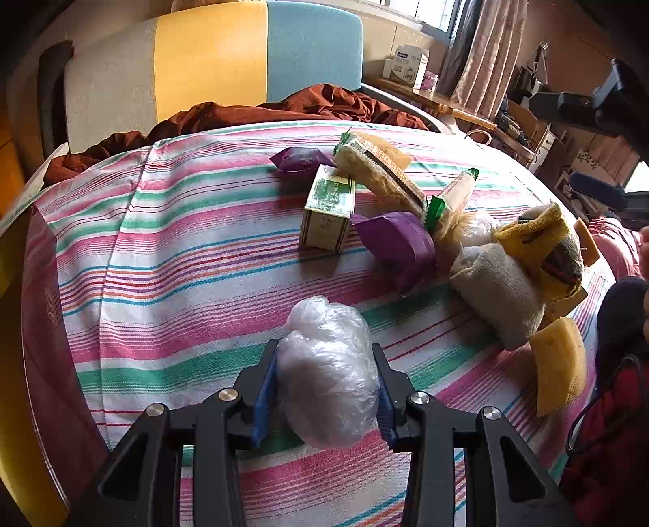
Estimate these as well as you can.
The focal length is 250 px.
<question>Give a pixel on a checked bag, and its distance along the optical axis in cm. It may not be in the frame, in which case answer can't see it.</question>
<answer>can't see it</answer>
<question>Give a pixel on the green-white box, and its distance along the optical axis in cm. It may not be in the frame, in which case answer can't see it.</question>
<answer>(x=328, y=207), 14.9 cm</answer>
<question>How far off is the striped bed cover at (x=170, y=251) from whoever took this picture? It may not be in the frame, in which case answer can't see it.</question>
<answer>Estimated at 15.3 cm.</answer>
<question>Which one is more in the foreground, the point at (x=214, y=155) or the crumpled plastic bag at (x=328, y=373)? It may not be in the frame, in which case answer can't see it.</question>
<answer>The crumpled plastic bag at (x=328, y=373), it seems.</answer>
